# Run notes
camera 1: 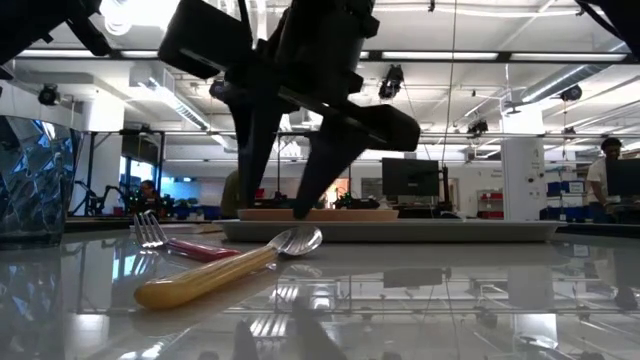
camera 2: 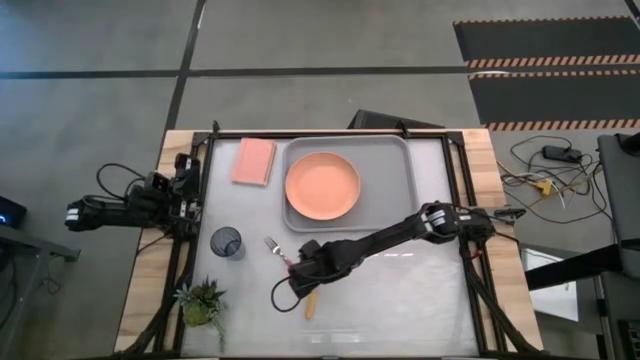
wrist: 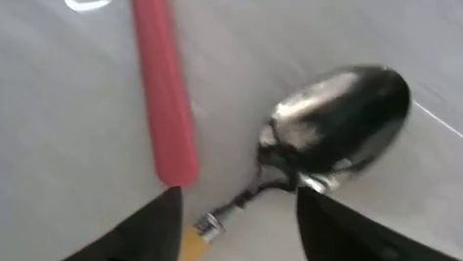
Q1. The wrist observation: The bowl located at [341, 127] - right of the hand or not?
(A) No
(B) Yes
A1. (B)

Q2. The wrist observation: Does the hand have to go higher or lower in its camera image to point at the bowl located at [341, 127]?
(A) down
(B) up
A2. (B)

